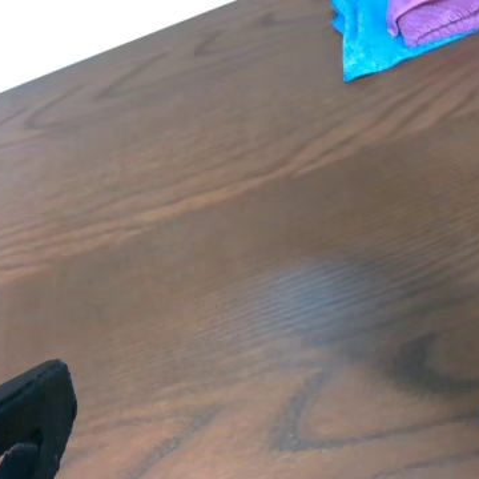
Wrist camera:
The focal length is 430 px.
(1) Which way, and how far, should the hand shift sideways to be centered on the purple cloth seen at (429, 20)? (Unit: cm) A rough figure will do. Answer in a sentence.
Solution: The TCP must translate sideways to align with the purple cloth seen at (429, 20), by 15 centimeters to the right.
(2) Tell me how far into the scene the blue cloth seen at (375, 51) sits, measured from the camera. (Unit: cm) A rough figure will do. Answer in a sentence.
Solution: The blue cloth seen at (375, 51) is at a depth of 45 centimeters.
(3) Along the line the hand is pointing, how far ahead of the fingertips does the purple cloth seen at (429, 20) lie? (Unit: cm) A rough figure will do. Answer in a sentence.
Solution: For the fingertips to be even with the purple cloth seen at (429, 20), the arm must advance 41 centimeters.
(4) Would the jaws have to travel up or down in the wrist-cam image to be aimed directly at the blue cloth seen at (375, 51)? Answer in a sentence.
Solution: Judging by the wrist camera, the tool tip reaches alignment with the blue cloth seen at (375, 51) by moving up.
(5) Is moving up or moving down in the wrist cam view what aims the gripper at the purple cloth seen at (429, 20)? Answer in a sentence.
Solution: In the camera picture, the jaws need to travel toward the purple cloth seen at (429, 20) by going up.
(6) left or right of the jaws: the blue cloth seen at (375, 51)
Answer in a sentence.
Solution: Horizontally, the blue cloth seen at (375, 51) is offset from the gripper to the right.
